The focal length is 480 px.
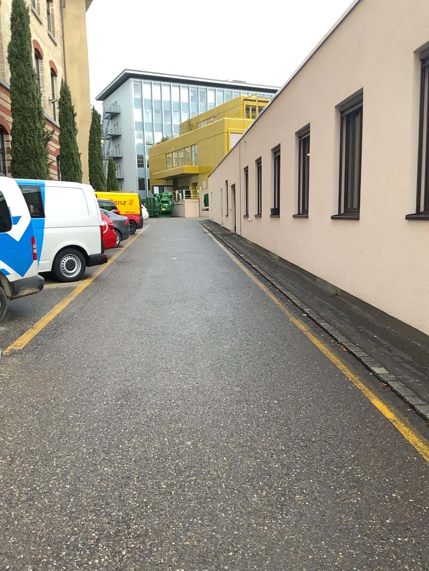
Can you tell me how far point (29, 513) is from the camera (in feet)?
7.75

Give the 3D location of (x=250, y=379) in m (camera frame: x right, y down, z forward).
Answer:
(0.32, 0.86, 4.09)

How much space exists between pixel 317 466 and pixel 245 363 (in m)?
1.68

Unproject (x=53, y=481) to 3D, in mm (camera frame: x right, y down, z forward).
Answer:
(-882, 1119, 2621)

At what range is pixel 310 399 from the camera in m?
3.75

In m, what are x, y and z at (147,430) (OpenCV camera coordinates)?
(-0.45, 1.02, 3.20)

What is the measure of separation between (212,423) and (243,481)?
697 millimetres

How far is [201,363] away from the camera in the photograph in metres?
4.43

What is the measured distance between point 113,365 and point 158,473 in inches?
70.2

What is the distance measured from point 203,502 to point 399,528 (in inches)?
38.1

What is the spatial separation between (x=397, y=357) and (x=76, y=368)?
10.1 feet

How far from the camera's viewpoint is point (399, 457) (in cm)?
293

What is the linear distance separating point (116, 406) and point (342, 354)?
7.87 ft

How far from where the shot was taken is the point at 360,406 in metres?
3.65

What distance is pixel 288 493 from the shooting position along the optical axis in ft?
8.38

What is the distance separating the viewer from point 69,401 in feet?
11.9

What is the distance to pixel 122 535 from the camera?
223cm

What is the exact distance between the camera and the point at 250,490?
8.41 feet
